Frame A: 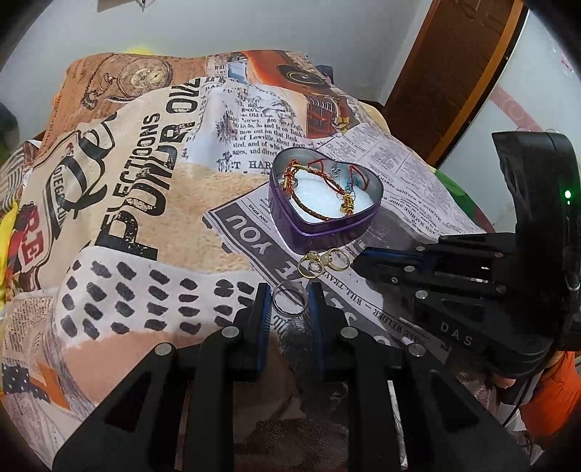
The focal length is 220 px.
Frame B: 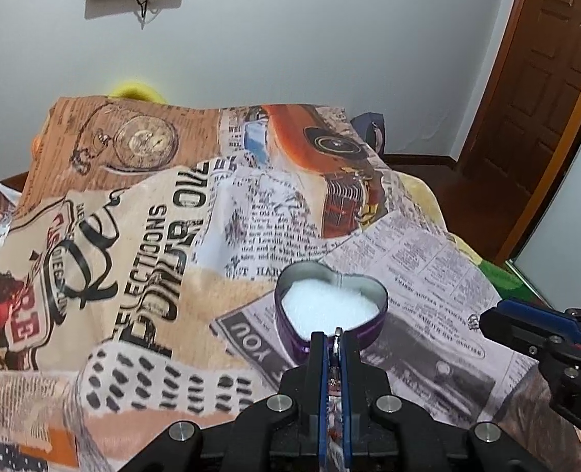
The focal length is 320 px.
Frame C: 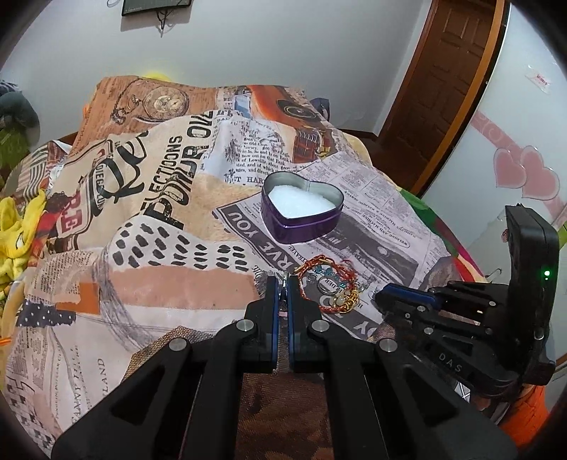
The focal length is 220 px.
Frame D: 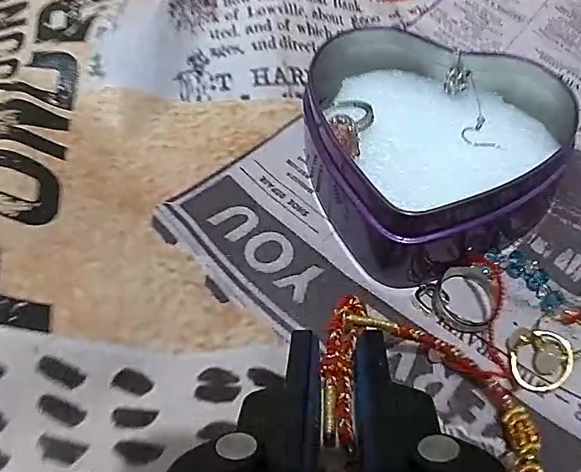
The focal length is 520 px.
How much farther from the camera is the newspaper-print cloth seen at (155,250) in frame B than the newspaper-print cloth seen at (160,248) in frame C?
0.16 m

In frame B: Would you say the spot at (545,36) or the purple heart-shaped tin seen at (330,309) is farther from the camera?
The spot at (545,36)

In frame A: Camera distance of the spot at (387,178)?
~0.25 m

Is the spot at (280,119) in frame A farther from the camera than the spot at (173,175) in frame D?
Yes

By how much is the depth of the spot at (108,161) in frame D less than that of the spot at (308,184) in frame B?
0.27 m

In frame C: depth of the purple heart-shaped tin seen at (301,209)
~0.25 m

